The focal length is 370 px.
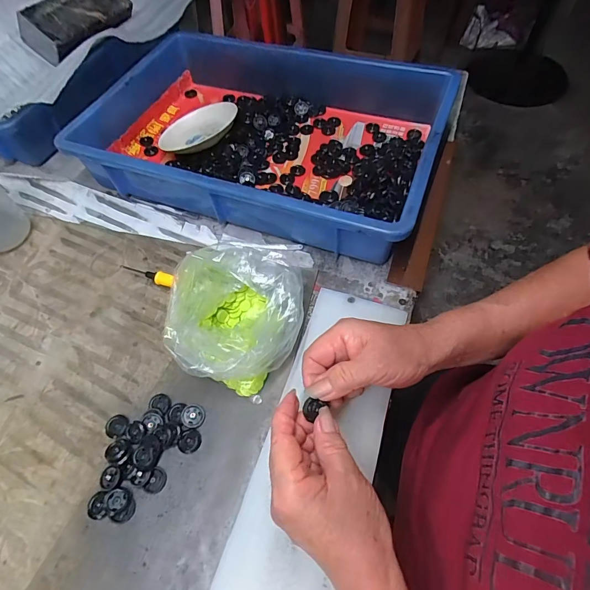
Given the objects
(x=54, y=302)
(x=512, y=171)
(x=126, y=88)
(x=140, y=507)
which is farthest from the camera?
(x=512, y=171)

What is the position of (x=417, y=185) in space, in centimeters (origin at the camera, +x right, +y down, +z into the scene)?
(12.3, -10.9, 36.8)

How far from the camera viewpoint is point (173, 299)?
341 mm

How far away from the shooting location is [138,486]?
30.7 centimetres

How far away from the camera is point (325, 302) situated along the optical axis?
38.6cm

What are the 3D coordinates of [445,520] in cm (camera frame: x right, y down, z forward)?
(10.4, 15.6, 25.5)

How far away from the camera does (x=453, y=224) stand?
47.03 inches

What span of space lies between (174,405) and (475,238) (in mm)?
1112

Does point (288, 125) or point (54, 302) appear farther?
point (288, 125)

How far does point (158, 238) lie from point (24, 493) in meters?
0.280

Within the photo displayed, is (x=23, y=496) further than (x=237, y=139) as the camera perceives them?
No

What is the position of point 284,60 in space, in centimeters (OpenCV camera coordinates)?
(-1.5, -33.4, 52.5)

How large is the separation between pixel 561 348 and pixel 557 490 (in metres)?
0.081

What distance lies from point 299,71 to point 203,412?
486 millimetres

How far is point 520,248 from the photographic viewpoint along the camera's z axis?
1.145 meters

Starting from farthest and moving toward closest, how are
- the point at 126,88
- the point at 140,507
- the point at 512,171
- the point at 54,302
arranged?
the point at 512,171
the point at 126,88
the point at 54,302
the point at 140,507

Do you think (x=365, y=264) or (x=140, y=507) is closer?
(x=140, y=507)

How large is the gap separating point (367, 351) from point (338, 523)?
0.362ft

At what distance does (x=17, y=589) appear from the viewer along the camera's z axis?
0.911 ft

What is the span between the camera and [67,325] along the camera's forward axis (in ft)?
1.286

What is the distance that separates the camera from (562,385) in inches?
8.06

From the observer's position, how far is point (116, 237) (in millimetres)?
450

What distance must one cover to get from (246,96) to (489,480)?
0.583 meters
